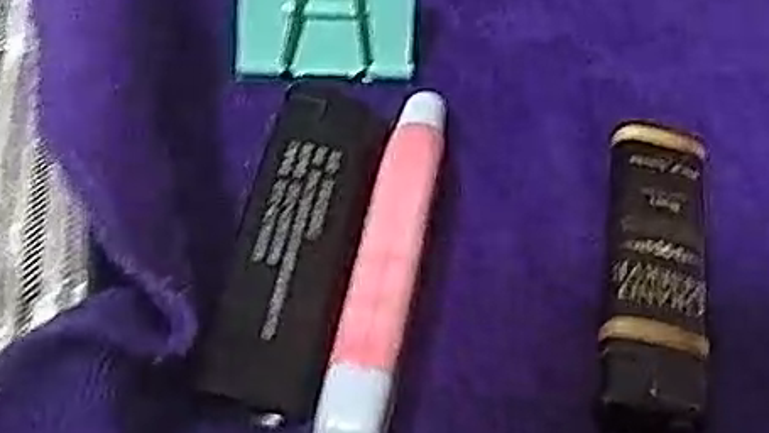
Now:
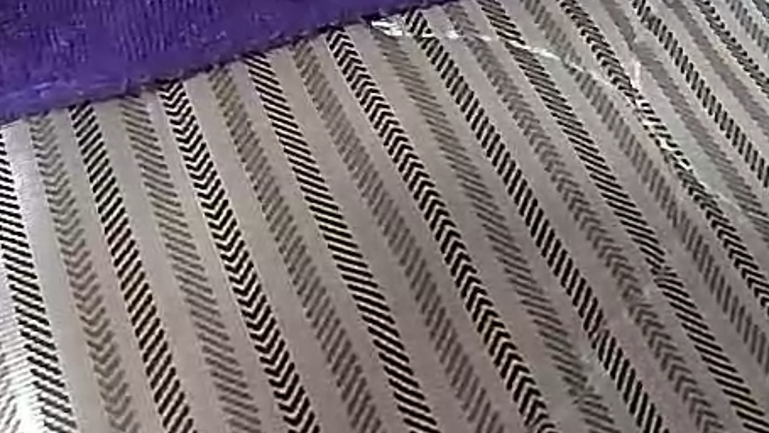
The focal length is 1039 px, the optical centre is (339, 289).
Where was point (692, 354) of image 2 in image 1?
out of view
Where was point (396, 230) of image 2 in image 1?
out of view
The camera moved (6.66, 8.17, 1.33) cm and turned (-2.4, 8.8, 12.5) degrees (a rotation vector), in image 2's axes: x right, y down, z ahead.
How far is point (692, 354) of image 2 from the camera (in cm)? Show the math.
In image 1: out of view, so can't triangulate
Depth ≈ 15.2 cm
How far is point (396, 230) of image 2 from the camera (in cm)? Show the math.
In image 1: out of view, so can't triangulate
Depth ≈ 16.0 cm
